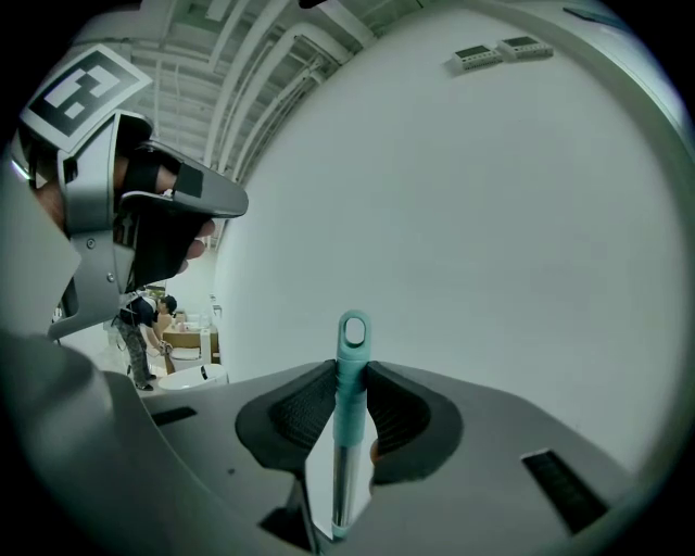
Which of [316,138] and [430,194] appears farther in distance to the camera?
[316,138]

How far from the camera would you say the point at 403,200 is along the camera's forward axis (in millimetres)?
209

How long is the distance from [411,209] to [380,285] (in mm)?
110

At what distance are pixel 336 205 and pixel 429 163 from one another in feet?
0.61

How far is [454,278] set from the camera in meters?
0.16

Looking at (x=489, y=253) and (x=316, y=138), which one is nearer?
(x=489, y=253)

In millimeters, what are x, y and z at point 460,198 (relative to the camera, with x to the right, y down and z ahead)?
(128, -93, 158)

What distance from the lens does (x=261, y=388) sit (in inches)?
2.41

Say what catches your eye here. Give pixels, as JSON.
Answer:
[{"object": "mop handle", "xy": [349, 457]}]

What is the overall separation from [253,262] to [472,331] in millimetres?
813

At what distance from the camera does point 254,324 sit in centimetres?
59.6

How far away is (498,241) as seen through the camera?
0.13m

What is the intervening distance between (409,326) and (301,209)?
39.1 centimetres

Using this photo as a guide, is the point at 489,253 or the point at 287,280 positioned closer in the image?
the point at 489,253

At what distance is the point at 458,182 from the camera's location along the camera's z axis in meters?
0.16

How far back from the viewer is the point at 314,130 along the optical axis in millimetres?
478

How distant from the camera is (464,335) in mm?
143

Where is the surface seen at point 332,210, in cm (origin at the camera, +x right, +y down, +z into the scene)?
(-3.6, -13.8, 31.4)
